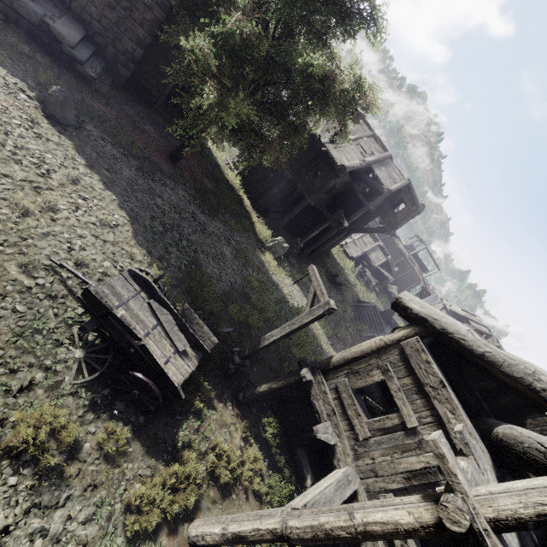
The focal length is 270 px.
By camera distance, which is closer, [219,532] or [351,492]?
[219,532]

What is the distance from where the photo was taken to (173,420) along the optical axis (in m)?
6.69

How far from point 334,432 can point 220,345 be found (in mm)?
4415

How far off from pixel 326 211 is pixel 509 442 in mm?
18341

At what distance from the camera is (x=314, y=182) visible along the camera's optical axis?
1880 cm

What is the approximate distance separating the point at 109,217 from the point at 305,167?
45.8ft

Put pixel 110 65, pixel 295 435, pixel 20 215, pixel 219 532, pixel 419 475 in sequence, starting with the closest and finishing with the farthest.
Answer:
1. pixel 219 532
2. pixel 419 475
3. pixel 20 215
4. pixel 295 435
5. pixel 110 65

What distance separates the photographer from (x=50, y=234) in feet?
22.3

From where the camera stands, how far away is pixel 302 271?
21625 millimetres

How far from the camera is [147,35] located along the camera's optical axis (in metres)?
13.5

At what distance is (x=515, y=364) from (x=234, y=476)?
676 cm

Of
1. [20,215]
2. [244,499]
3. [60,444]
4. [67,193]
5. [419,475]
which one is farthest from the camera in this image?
[67,193]

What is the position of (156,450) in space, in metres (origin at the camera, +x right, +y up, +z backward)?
(-2.56, -3.90, -6.01)

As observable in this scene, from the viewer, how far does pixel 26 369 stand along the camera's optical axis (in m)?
4.96

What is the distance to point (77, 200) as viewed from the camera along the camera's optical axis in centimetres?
809

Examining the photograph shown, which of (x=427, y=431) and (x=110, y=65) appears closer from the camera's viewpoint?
(x=427, y=431)

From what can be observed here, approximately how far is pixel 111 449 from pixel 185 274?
5299 millimetres

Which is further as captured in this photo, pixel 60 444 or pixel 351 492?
pixel 351 492

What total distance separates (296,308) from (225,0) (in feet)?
42.4

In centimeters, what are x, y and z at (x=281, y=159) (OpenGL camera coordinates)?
(30, 420, -1006)

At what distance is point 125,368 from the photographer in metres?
6.43

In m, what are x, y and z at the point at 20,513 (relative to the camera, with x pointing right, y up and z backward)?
(-3.69, -3.51, -4.00)

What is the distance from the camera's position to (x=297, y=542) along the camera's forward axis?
430 cm
